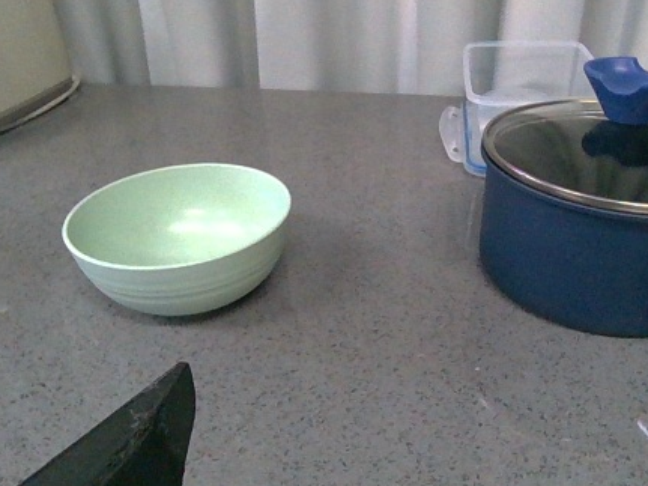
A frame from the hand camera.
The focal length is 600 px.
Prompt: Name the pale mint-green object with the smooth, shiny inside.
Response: It is a bowl.

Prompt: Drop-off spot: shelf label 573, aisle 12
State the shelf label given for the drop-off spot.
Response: The shelf label for the drop-off spot is 573.

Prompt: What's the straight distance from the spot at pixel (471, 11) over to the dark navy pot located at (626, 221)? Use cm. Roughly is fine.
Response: 47 centimetres

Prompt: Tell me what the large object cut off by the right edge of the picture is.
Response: It is a navy blue cooking pot with a glass lid.

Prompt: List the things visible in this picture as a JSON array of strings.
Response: ["pale green bowl", "navy blue pot with a glass lid", "clear plastic container", "cream-coloured rounded object", "white curtain", "grey speckled tabletop", "black gripper finger"]

